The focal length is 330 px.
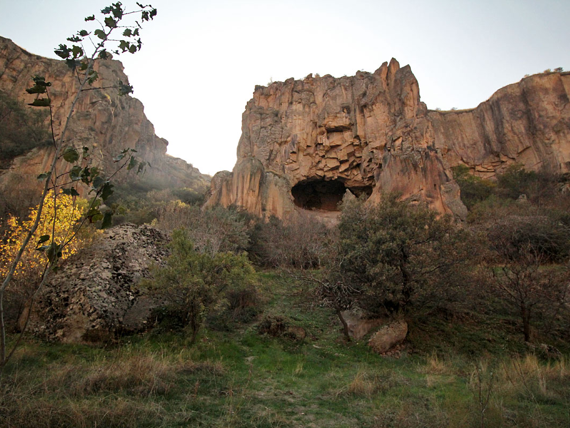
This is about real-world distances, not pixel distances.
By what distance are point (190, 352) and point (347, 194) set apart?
16.0m

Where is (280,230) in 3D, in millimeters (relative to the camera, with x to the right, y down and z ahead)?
(-310, 1175, 24015)

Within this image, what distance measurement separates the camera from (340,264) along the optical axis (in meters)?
10.8

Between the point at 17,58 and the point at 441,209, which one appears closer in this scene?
the point at 441,209

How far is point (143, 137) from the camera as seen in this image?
4947cm

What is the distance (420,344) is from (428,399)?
5.07m

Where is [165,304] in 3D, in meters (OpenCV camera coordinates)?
(-3.65, 2.74, 10.10)

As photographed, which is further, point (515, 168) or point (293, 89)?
point (293, 89)

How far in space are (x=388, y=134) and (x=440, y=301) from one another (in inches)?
1033

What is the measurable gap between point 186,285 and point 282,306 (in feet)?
19.4

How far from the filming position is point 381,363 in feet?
28.8

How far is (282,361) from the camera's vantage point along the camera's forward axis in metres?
8.38

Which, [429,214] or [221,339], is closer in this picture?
[221,339]

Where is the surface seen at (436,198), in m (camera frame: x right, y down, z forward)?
(11.51, -1.16, 25.30)

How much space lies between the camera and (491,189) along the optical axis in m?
32.6

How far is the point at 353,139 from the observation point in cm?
3578

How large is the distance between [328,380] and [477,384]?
2737 millimetres

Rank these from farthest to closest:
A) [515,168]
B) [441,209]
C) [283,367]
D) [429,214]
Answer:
[515,168], [441,209], [429,214], [283,367]

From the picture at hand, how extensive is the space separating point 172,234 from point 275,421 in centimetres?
625

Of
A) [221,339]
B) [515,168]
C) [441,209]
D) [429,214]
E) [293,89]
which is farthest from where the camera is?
[293,89]

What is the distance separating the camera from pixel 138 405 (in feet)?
14.3

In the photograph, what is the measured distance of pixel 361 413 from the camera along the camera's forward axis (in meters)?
5.04

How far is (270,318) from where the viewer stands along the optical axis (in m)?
10.7
